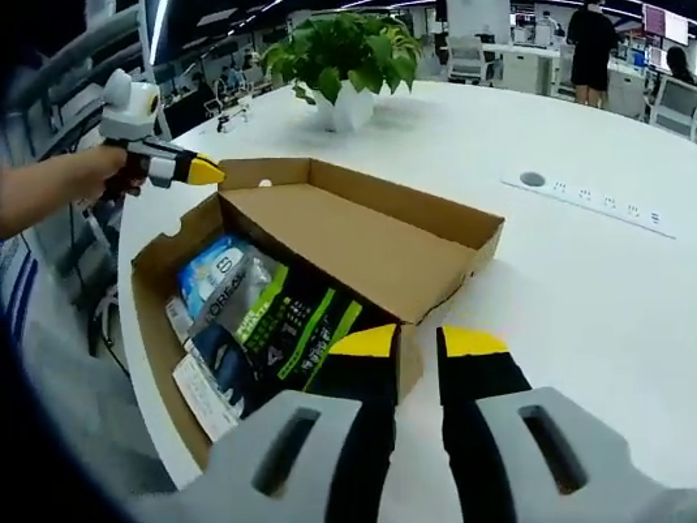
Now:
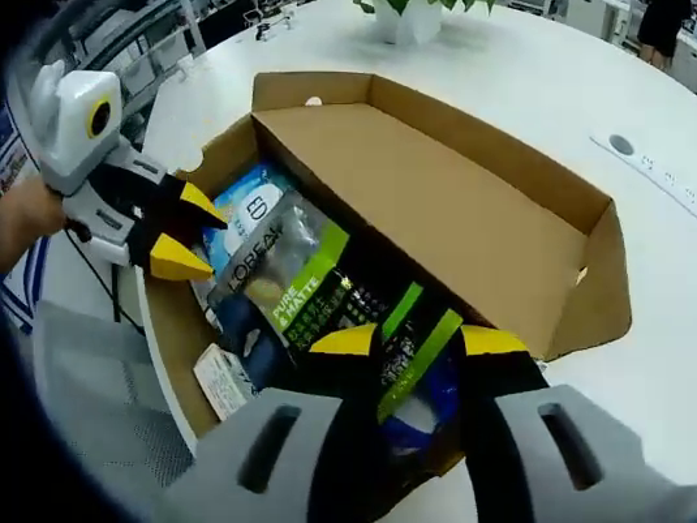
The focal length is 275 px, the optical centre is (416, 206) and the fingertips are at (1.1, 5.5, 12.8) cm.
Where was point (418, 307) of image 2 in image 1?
[332, 304]
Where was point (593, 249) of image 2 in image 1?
[481, 257]
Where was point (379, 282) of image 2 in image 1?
[309, 295]
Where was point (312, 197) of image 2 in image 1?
[266, 249]
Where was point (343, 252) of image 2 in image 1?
[285, 280]
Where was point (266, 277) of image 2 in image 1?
[233, 308]
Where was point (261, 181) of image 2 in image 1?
[227, 247]
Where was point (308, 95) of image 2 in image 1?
[260, 178]
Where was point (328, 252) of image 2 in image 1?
[277, 283]
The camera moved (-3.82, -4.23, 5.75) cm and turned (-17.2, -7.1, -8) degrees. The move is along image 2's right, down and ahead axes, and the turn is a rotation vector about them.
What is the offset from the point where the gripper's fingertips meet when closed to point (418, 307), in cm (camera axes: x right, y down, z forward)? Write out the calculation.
Same point in image 1: (332, 304)
Lens distortion: small
Corrected for the turn = (332, 304) rotated by (17.2, 7.1, 8) degrees = (365, 207)
Disparity in y = 207 - 307 = -100 px
Pixels from centre = 207 - 206 = 1 px
Depth = (focal length * move down - pixels from centre * move ahead) / disparity = (275 * (-4.23) - 1 * 5.75) / (-100) = (-1163.25 - 5.75) / (-100) = -1169 / (-100) = 11.7 cm
Right of the camera ≈ 0.1 cm
Down from the camera ≈ 4.5 cm
From the fingertips = (right, down, depth) - fingertips = (0.1, 4.5, 11.7) - (1.1, 5.5, 12.8) = (-1.0, -1.0, -1.1) cm
Between the fingers? maybe
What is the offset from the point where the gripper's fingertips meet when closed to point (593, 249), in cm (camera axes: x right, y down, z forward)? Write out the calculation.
Same point in image 1: (481, 257)
Lens distortion: too large to triangulate
Estimated depth ≈ 15.7 cm
Right of the camera ≈ 12.0 cm
Down from the camera ≈ 2.9 cm
From the fingertips = (right, down, depth) - fingertips = (12.0, 2.9, 15.7) - (1.1, 5.5, 12.8) = (10.9, -2.6, 2.9) cm
Between the fingers? no
